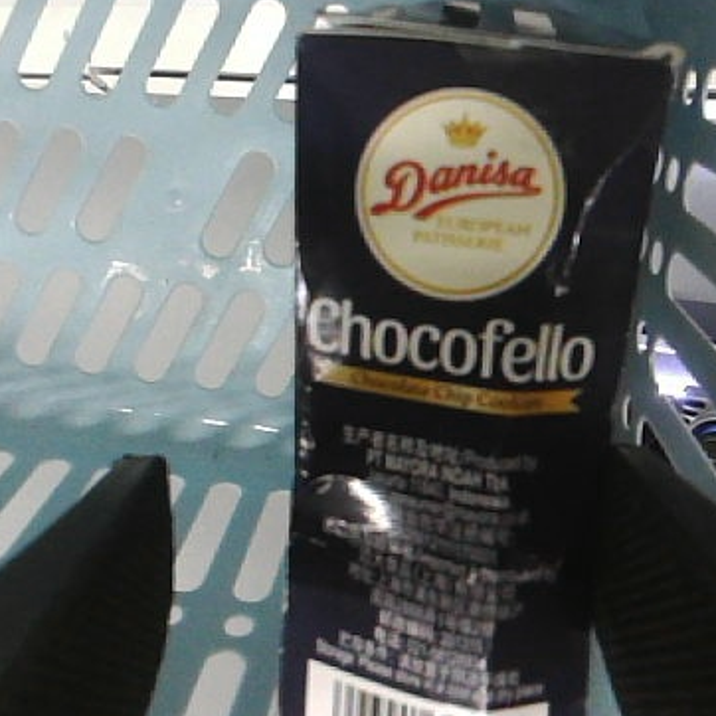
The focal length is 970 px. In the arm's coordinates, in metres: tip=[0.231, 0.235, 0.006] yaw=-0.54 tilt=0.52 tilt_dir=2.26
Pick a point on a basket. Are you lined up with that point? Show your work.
Basket: at (16, 44)
Where the gripper would land: (377, 520)
Error right in the image ≈ -0.159 m
Error up in the image ≈ 0.060 m
Image right, in the arm's axes = (cos(yaw), sin(yaw)) = (cos(-0.54), sin(-0.54)) = (0.858, -0.514)
Image up, in the arm's axes = (-sin(yaw), cos(yaw)) = (0.514, 0.858)
Move = error right × image right + error up × image up = -0.159 × (0.858, -0.514) + 0.060 × (0.514, 0.858) = (-0.106, 0.133) m
Target = tip + move = (0.231, 0.235) + (-0.106, 0.133) = (0.125, 0.368) m
Length of the move = √((-0.106)² + 0.133²) = 0.170 m
Lined up (within 0.02 m)? 0.170 ≥ 0.02, so no
